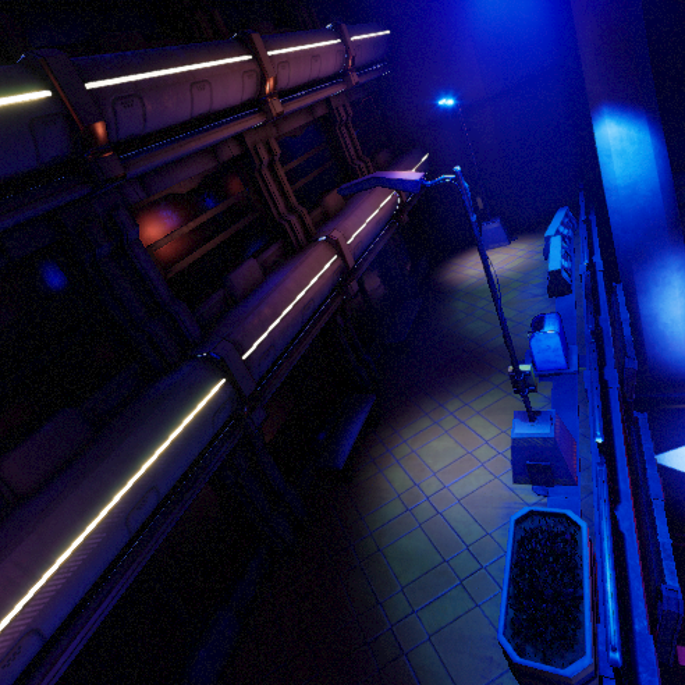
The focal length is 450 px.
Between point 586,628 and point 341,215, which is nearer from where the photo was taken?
point 586,628

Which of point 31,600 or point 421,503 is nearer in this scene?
point 31,600

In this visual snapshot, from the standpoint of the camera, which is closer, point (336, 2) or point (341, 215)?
point (341, 215)

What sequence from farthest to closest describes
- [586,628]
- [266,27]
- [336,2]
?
[336,2] → [266,27] → [586,628]

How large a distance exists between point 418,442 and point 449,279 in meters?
8.76

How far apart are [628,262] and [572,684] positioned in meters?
11.6

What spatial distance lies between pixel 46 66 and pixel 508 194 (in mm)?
16913

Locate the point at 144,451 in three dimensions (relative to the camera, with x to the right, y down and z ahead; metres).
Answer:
(-2.74, 1.49, 5.97)

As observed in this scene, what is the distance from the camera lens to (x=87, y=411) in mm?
6304

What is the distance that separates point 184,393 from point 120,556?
2327 mm

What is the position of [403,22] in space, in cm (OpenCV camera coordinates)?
(217, -1179, 1609)

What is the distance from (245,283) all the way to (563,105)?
15.5 m

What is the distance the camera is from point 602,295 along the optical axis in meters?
12.2

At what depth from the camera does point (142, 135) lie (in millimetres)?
6884

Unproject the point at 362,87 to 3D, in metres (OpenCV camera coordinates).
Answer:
(0.70, -9.61, 16.39)

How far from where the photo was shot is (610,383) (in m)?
9.52

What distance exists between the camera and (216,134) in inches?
325

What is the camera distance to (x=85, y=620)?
541 cm

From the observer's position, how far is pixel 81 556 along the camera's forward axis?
5.08 metres

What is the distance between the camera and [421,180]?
670 cm

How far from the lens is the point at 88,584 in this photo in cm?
526

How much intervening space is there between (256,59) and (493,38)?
36.2 ft

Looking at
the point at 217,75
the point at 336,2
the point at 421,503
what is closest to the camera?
the point at 217,75
